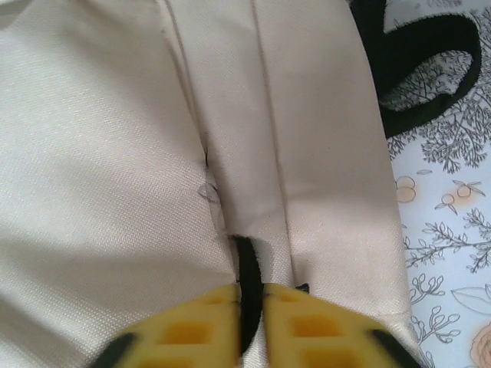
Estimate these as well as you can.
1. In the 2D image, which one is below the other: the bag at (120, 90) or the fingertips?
The fingertips.
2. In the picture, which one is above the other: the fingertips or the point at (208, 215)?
The point at (208, 215).
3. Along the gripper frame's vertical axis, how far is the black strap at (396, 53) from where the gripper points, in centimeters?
Up by 6.8 centimeters.
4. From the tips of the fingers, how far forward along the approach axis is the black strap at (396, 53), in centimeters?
Roughly 9.8 centimeters.
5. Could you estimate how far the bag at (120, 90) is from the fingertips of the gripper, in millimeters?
About 92 millimeters.
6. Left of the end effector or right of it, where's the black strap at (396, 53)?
right
